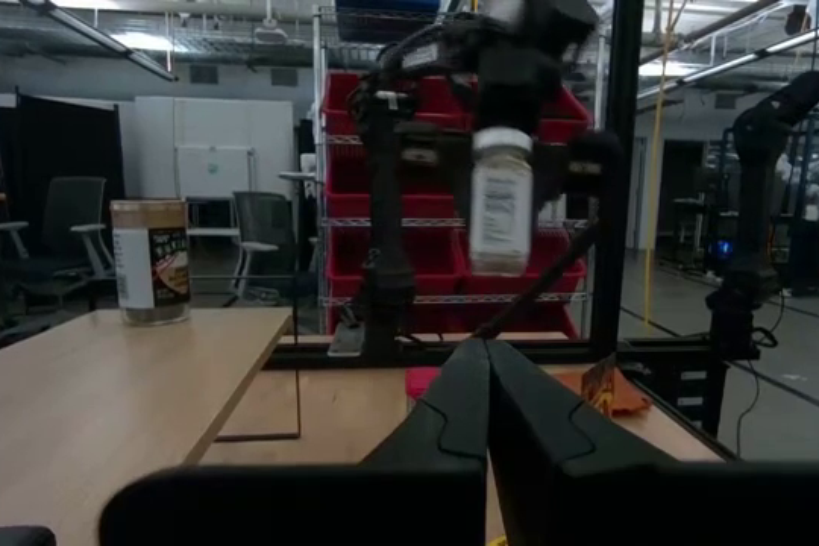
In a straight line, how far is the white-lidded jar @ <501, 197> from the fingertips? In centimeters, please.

Close to 28.6 centimetres.

